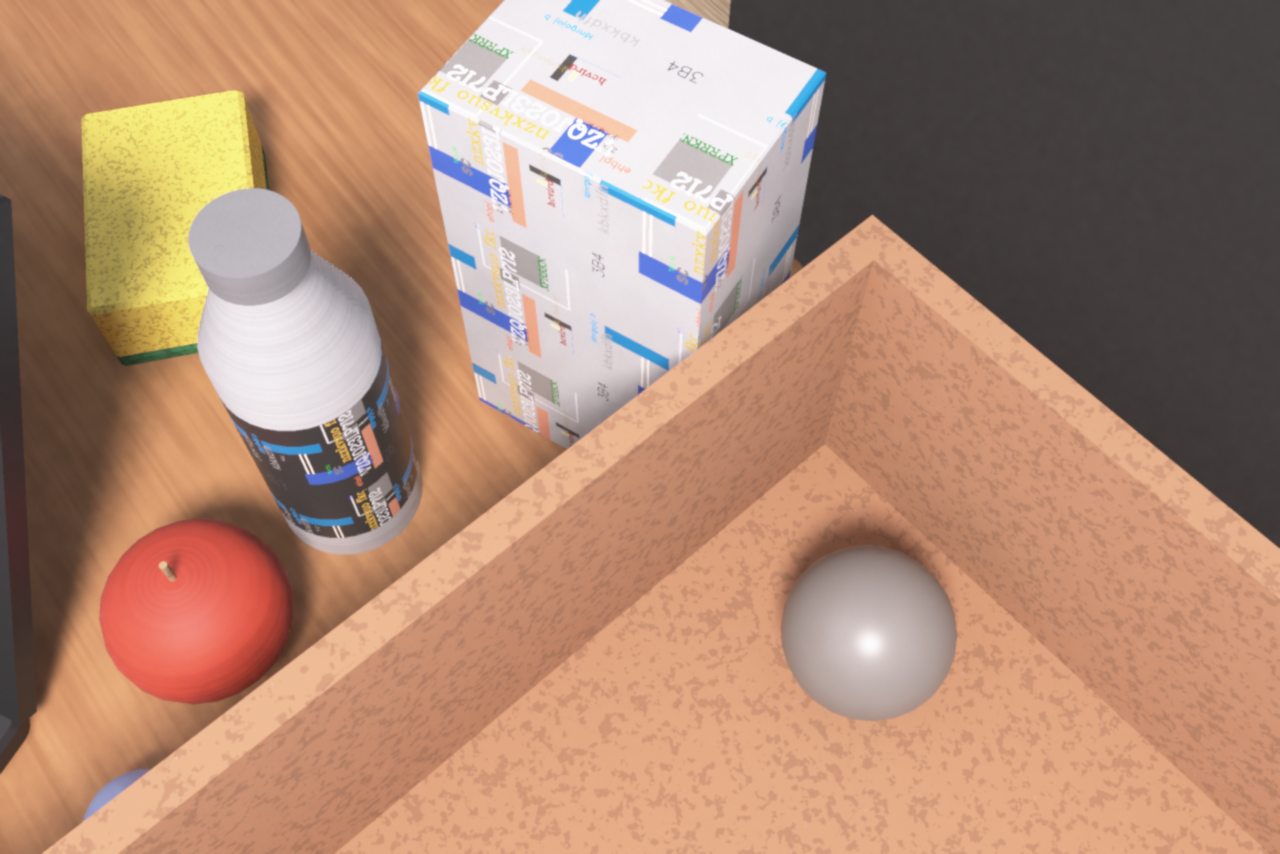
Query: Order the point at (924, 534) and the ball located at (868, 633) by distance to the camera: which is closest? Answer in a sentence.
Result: The ball located at (868, 633) is closer.
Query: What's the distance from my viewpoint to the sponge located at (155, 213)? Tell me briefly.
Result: Approximately 20.0 inches.
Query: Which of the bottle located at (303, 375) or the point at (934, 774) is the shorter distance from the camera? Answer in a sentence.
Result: The bottle located at (303, 375) is in front.
